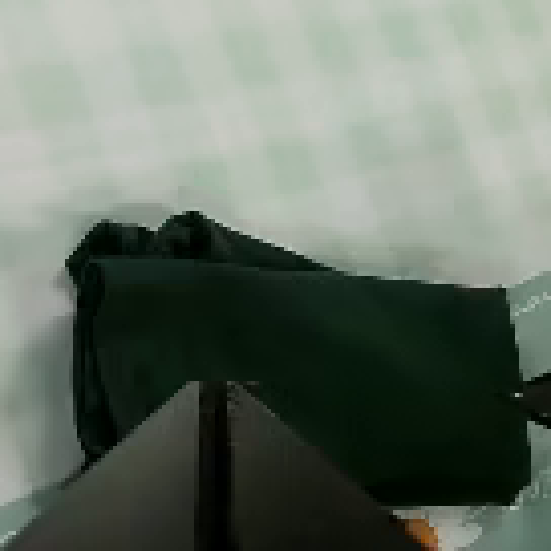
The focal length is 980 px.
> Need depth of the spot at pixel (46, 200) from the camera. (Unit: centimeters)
55.3 centimeters.
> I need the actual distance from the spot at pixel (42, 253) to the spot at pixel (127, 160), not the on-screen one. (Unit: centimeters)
8.6 centimeters.
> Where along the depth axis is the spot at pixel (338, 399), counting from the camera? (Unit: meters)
0.603 meters.
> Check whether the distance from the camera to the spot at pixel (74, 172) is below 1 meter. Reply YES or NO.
YES.
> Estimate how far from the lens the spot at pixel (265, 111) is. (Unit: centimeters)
66.4 centimeters.
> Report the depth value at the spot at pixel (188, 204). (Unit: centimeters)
60.7 centimeters.
